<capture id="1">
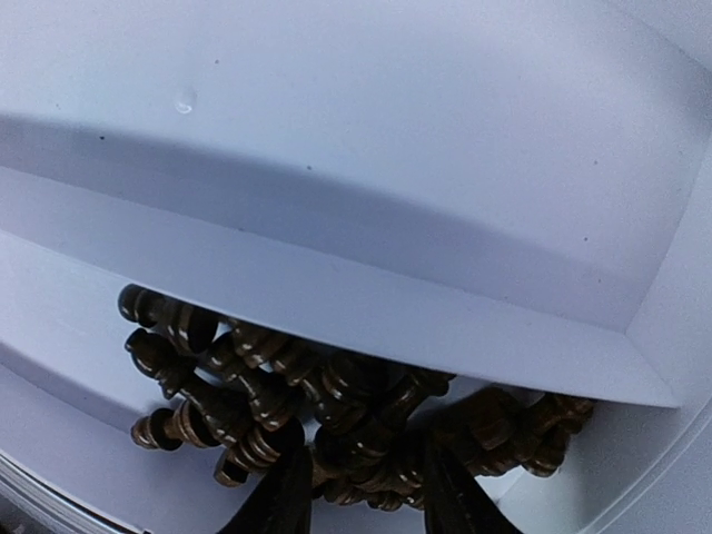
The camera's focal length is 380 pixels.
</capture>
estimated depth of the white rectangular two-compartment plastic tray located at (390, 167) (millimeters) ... 78
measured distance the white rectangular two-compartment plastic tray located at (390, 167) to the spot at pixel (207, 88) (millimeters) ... 44
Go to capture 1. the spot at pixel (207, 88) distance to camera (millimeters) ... 72
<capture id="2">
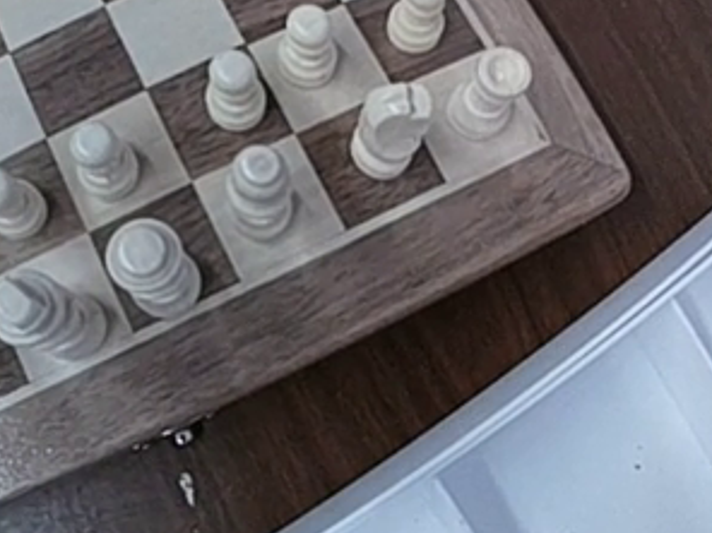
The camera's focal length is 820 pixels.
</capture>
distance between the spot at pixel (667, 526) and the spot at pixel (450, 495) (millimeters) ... 70
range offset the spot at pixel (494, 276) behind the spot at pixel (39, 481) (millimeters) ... 47
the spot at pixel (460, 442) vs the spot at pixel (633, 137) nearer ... spot at pixel (460, 442)
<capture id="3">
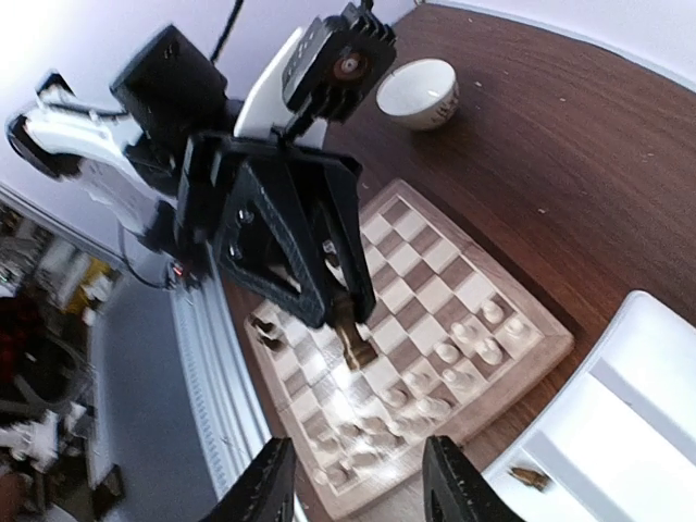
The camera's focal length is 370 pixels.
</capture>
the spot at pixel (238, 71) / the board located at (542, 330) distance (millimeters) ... 748
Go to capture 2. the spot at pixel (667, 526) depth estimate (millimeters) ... 229
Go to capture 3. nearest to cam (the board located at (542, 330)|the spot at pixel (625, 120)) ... board located at (542, 330)
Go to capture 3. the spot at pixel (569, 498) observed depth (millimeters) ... 226
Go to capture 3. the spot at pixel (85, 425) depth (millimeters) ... 669
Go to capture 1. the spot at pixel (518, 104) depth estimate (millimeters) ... 70
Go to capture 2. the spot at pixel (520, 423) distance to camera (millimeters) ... 231
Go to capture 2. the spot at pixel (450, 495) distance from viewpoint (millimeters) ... 224
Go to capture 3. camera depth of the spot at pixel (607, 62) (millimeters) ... 387
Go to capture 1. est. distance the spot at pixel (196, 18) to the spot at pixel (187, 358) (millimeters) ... 87
